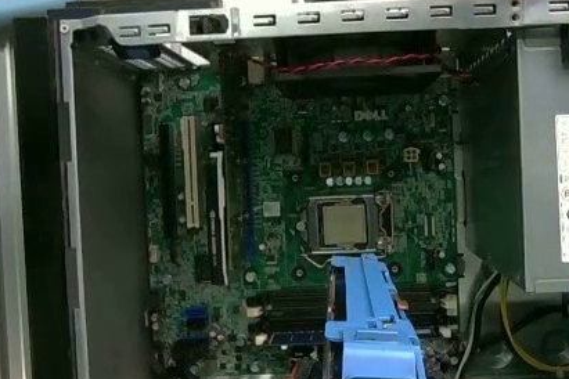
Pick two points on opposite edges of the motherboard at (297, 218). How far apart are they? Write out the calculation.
Real size ≈ 24.2 cm
Edge pixels: (149, 224), (456, 213)
Apparent size = √((456 - 149)² + (224 - 213)²) = 307 px
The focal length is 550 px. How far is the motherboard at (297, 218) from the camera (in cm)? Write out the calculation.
Distance = focal length · real size / apparent size = 550 · 24.2 / 307 = 43.4 cm
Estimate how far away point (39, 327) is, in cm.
27.7
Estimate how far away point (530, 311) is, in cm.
43.6
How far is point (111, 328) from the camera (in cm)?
33.7
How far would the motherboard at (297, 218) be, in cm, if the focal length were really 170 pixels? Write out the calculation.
Distance = focal length · real size / apparent size = 170 · 24.2 / 307 = 13.4 cm
